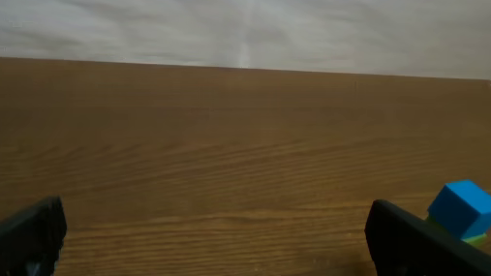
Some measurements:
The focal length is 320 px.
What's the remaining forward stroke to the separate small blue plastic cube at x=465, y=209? Around 12.4 centimetres.
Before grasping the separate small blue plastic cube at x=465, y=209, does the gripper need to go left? No.
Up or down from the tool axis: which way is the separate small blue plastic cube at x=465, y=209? Down.
